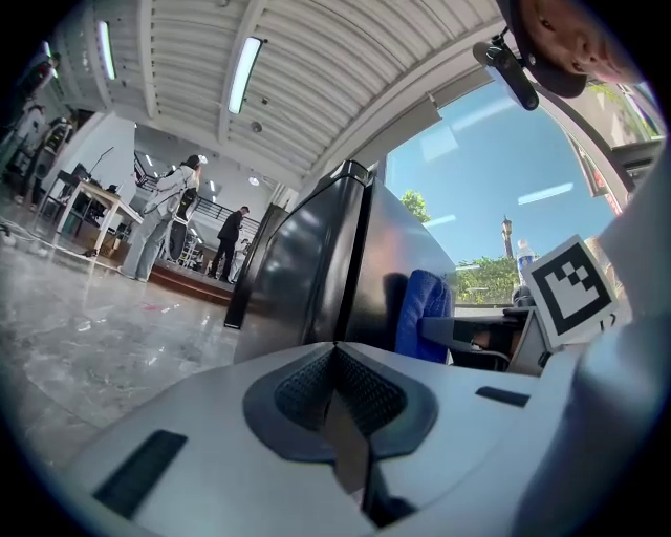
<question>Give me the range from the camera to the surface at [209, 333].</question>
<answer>around 754 millimeters</answer>
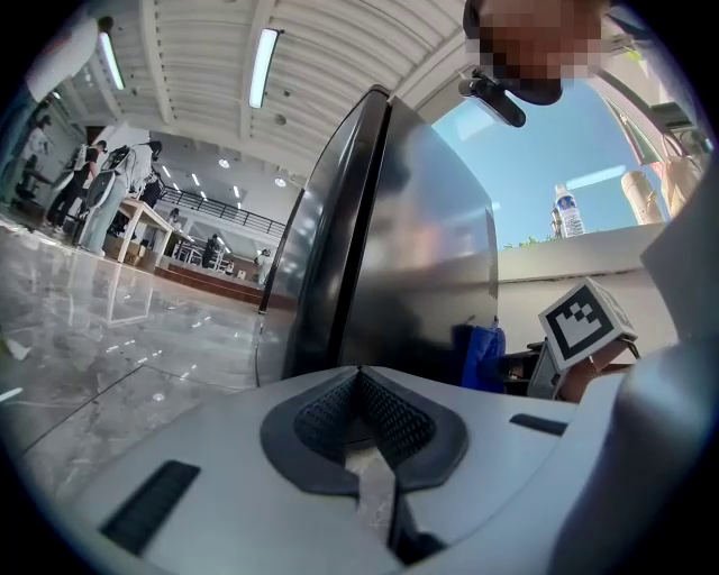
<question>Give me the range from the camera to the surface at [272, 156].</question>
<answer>around 2703 millimeters</answer>
